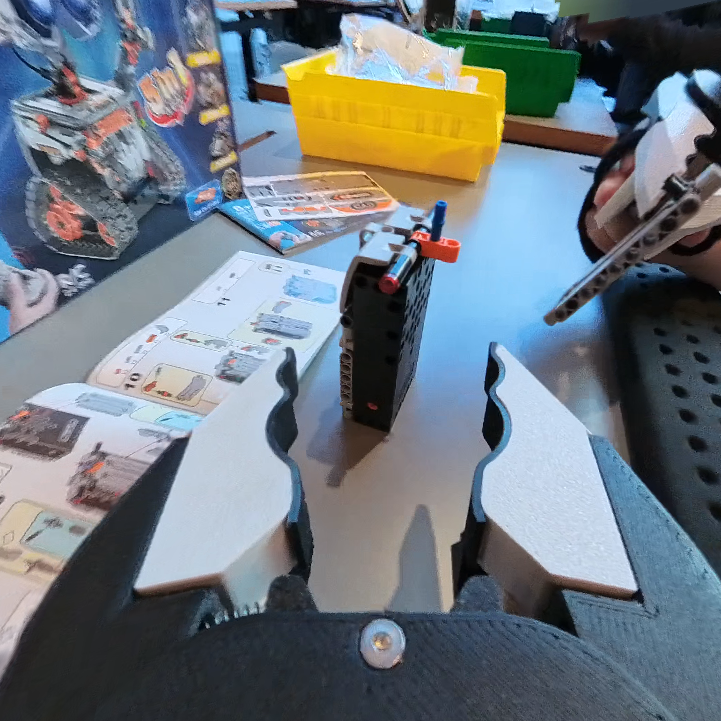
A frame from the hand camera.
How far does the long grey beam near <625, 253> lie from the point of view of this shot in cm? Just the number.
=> 15.7
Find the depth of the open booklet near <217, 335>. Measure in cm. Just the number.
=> 28.4
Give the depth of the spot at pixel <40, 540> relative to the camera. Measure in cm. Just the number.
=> 17.5
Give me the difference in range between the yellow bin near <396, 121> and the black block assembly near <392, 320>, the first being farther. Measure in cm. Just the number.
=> 34.5
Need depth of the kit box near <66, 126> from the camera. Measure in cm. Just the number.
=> 28.2
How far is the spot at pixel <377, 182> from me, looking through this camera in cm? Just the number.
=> 52.4
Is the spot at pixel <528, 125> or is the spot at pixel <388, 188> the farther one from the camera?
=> spot at pixel <528, 125>
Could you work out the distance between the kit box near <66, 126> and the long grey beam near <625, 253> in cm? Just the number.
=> 35.2
